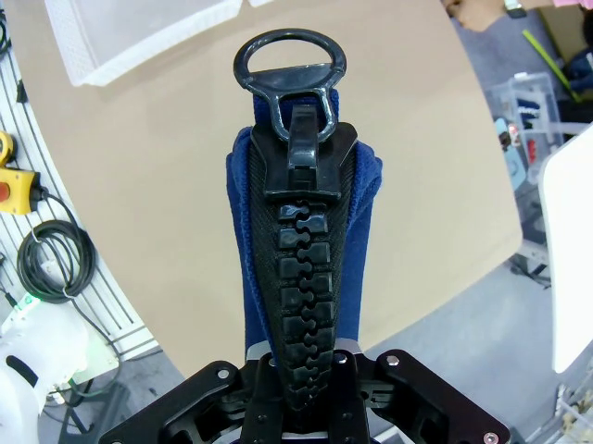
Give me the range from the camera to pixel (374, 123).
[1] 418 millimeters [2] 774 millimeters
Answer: 1
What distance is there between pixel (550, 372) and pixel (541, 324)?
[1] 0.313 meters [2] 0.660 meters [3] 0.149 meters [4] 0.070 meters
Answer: 2
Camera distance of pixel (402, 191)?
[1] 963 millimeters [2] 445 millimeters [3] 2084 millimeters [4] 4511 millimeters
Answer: 2
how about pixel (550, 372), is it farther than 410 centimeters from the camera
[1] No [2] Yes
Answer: 1
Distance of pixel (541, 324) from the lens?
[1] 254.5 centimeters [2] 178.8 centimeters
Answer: 2
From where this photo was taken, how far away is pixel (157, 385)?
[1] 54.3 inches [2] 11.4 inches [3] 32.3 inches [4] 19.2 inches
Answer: 1
